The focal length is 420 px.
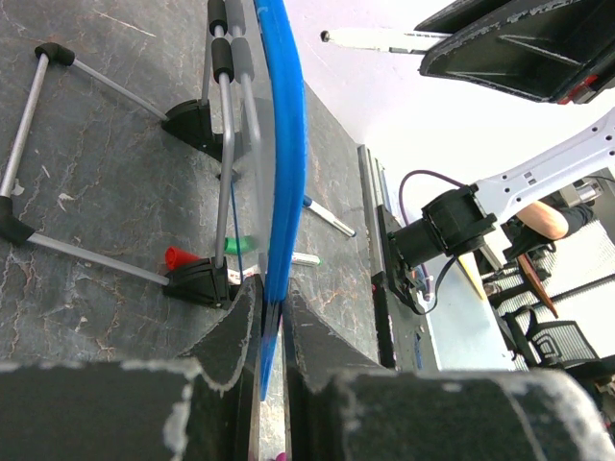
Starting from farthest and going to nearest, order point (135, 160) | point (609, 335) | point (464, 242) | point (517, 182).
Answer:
point (609, 335) → point (464, 242) → point (517, 182) → point (135, 160)

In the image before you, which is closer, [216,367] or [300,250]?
[216,367]

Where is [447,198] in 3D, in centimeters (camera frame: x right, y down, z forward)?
(19.2, -4.4, 59.0)

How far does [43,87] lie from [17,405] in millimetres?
279

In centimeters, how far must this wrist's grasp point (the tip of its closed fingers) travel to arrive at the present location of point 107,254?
12.9

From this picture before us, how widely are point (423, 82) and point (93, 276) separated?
2.449ft

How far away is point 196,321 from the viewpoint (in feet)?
0.849

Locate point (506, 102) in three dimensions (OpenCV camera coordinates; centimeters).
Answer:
(38.7, -25.0, 83.5)

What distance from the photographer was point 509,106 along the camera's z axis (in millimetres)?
840

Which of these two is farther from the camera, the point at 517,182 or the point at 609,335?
the point at 609,335

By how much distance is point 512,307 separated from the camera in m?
2.672

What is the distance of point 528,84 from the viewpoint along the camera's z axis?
23.1 centimetres

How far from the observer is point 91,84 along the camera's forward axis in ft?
0.935

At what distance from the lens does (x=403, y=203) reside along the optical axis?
0.852 m

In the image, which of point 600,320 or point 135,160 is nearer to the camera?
point 135,160

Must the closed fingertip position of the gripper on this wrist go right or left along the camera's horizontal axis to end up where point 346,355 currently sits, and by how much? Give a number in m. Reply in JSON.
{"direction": "right", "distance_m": 0.019}

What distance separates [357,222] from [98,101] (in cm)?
39.9

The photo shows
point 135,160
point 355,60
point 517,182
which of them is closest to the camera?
point 135,160

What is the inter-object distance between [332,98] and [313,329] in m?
0.784

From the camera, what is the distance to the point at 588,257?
113.79 inches

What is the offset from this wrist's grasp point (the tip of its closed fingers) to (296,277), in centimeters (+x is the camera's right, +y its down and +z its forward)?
(0.1, 2.4, 23.9)

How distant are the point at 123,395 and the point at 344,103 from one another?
0.849 metres

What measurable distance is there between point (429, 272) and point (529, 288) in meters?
2.174

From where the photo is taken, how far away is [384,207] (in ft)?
2.373

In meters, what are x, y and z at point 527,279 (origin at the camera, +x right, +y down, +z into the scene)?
(1.292, 0.288, 2.536)

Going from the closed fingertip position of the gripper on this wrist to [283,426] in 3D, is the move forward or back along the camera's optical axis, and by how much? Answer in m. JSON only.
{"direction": "back", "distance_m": 0.096}

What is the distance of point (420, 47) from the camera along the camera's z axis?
205mm
